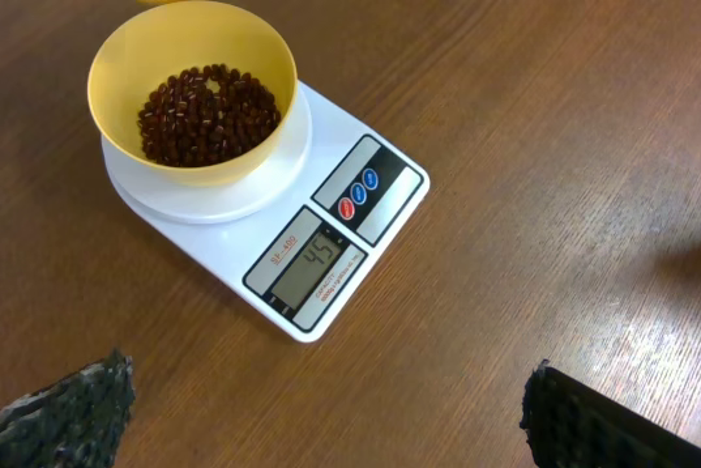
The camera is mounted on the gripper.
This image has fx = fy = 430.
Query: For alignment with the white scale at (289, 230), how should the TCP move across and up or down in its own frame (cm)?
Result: 3.0 cm to the left; 5.0 cm down
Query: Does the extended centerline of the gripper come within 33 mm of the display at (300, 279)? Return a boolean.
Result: False
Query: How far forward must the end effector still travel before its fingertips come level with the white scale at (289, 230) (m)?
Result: Around 0.188 m
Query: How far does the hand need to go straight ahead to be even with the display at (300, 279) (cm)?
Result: Around 16.8 cm
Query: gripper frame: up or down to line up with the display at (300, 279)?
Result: Down
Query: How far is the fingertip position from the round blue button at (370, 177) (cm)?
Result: Around 22.5 cm
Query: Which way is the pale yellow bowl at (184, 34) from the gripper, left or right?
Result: Left
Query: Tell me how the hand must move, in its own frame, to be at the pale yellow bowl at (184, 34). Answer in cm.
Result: 9.9 cm to the left; 6.9 cm up; 23.8 cm forward
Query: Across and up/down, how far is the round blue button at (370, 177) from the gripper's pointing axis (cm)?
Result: 2.6 cm to the right; 2.4 cm down
